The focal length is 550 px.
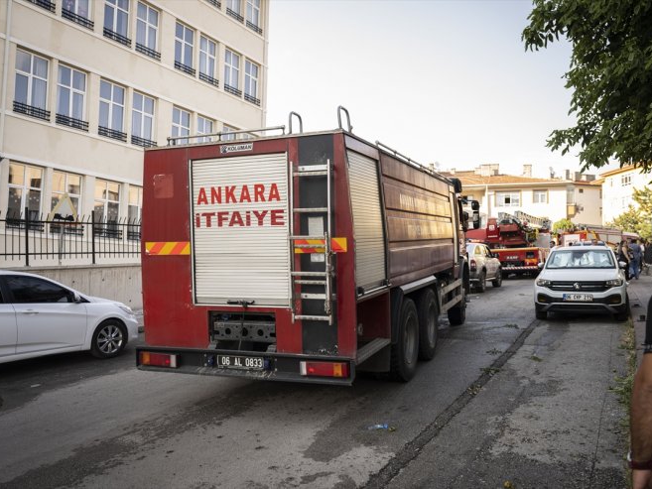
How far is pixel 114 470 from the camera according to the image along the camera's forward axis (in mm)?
4322

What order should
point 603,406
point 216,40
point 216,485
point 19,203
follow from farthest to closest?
1. point 216,40
2. point 19,203
3. point 603,406
4. point 216,485

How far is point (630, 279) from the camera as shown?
24.7 metres

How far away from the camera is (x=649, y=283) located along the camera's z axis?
2205cm

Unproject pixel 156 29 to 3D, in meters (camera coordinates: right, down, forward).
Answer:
(-6.86, -8.70, 22.05)

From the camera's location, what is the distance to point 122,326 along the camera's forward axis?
30.3 ft

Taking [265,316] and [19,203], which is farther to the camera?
[19,203]

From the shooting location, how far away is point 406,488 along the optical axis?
3.90 metres

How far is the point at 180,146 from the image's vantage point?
606 cm

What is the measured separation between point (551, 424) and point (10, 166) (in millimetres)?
16867

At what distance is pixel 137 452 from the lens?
15.4ft

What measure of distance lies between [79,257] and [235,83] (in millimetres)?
14624

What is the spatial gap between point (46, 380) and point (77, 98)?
1409 cm

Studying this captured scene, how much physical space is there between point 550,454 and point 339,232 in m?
2.66

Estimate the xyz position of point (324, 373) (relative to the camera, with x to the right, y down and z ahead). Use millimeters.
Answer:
(-19, 1260, 5328)

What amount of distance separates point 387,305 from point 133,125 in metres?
17.8

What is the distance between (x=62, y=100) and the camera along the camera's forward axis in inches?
721

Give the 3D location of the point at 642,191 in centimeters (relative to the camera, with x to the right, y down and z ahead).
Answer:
(2861, -475, 4929)

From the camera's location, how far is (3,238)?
1569 centimetres

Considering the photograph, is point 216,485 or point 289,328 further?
point 289,328

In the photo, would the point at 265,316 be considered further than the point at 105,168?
No

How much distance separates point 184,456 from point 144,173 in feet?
10.5

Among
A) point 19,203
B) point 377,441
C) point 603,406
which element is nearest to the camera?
point 377,441
